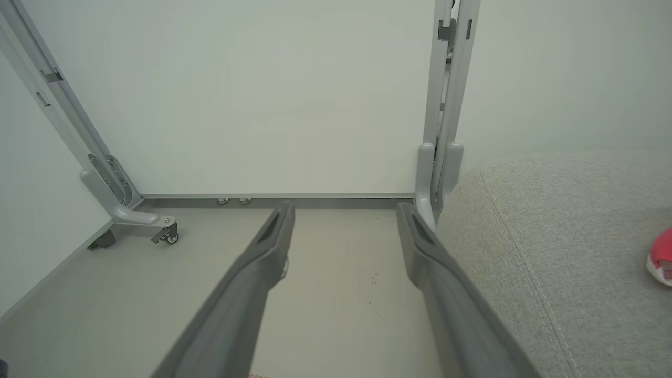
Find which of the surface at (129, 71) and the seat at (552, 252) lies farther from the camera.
surface at (129, 71)
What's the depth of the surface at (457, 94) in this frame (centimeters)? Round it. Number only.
58
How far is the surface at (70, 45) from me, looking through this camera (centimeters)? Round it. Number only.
62
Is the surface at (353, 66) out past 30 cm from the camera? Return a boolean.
True
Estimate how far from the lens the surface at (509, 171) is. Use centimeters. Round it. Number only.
35
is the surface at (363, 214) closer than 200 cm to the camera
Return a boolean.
True
